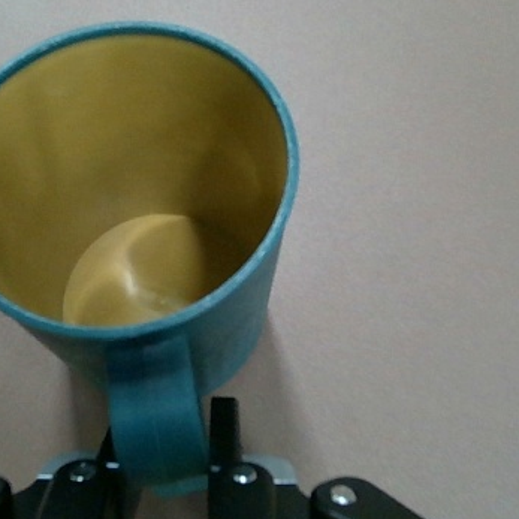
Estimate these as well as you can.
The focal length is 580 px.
Is the handle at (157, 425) wider than 4 centimetres in width?
(1) No
(2) Yes
(1)
Which way does the handle need to move relative to the camera to reach the cup, farther or closer?
(1) farther
(2) closer
(1)
Which way in the image, up or down, should the robot move the handle to put it at the cup?
(1) down
(2) up
(2)
